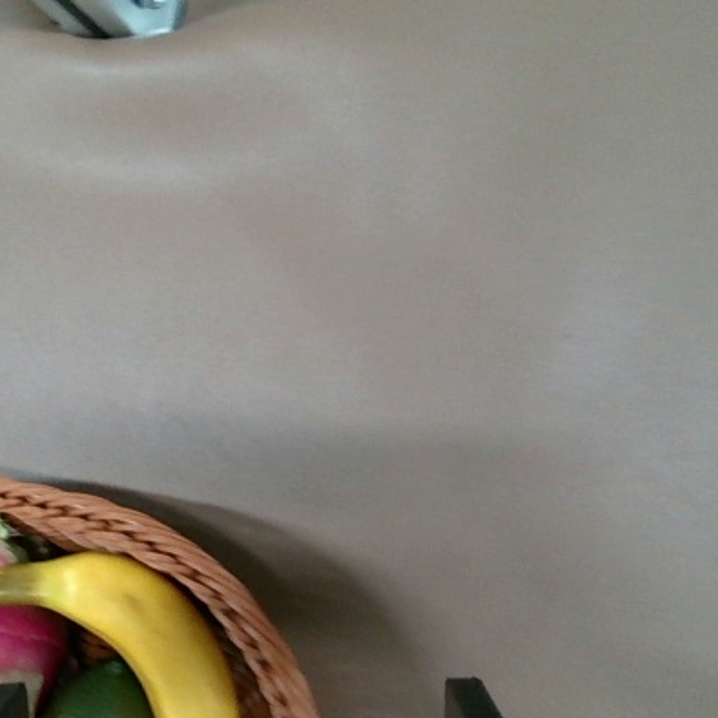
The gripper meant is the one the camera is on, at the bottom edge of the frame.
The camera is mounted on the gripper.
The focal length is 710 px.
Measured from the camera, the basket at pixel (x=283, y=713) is 0.27 m away.
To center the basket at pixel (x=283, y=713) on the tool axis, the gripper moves 0.01 m to the right and 0.06 m down.
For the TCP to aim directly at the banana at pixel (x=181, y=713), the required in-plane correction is 0.03 m to the left and 0.07 m down.
